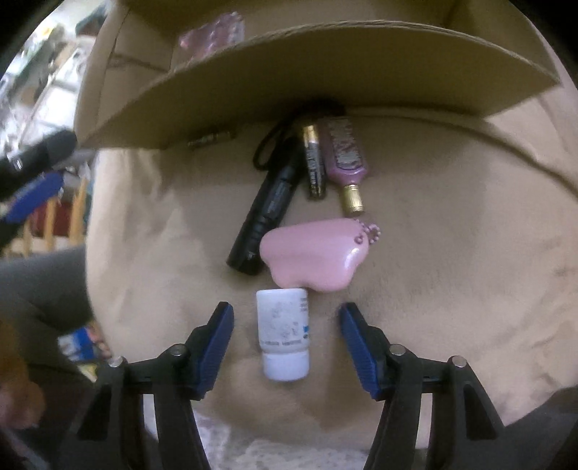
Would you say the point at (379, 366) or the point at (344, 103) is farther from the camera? the point at (344, 103)
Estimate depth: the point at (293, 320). 101 mm
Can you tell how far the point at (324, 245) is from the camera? 105 mm
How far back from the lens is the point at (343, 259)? 102 mm
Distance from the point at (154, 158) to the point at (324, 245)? 182 mm
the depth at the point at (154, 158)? 174 mm
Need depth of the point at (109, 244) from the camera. 195 mm
